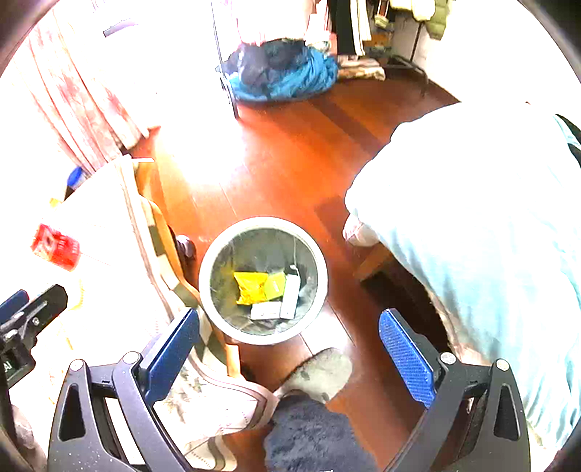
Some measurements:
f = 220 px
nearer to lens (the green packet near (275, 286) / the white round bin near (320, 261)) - The white round bin.
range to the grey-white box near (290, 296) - 21 inches.
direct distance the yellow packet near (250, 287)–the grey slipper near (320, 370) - 11 inches.
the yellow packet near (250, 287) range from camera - 21 inches.
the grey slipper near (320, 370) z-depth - 20 inches.
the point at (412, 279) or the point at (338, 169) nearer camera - The point at (412, 279).
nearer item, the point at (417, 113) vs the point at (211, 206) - The point at (211, 206).
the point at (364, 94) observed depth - 41 inches.
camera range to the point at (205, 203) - 32 inches.
